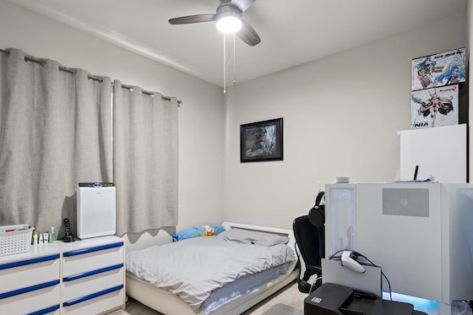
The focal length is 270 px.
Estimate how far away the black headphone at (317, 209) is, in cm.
195.6
